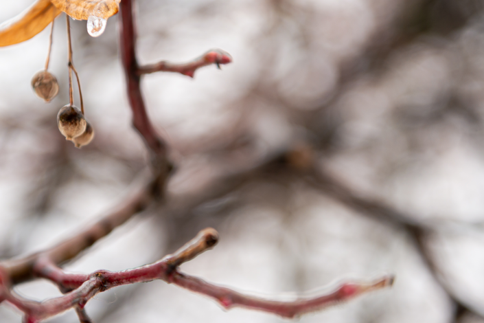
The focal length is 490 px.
The width of the slender stem at <70, 61> is 0.001m.
Tip to tip, the thin twig at <189, 66> measures about 0.029m.
The span of the slender stem at <70, 61> along its longest direction is 0.024m.
Seen from the camera, the slender stem at <70, 61> lies at a depth of 0.134m.
